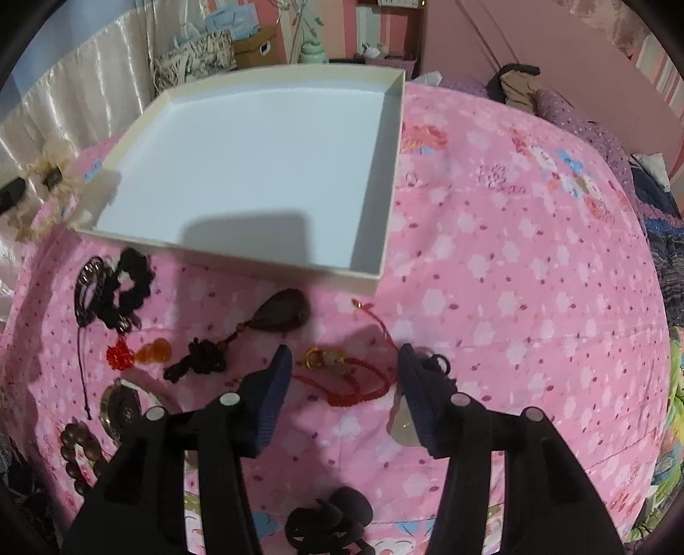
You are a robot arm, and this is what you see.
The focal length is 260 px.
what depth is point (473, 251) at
6.1 inches.
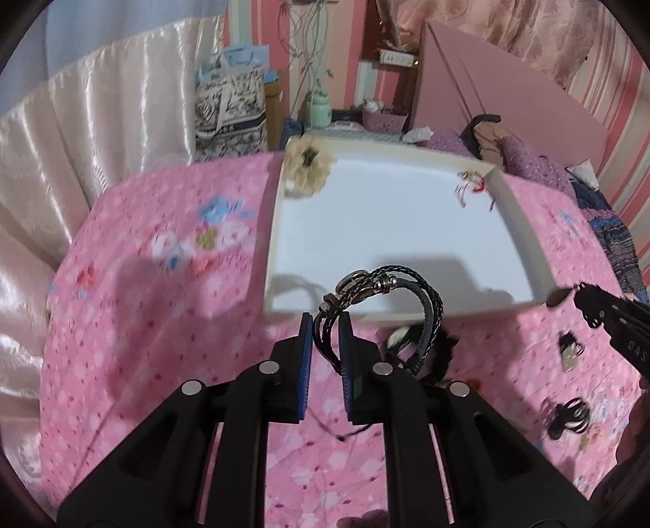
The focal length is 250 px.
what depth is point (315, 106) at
35.1 inches.
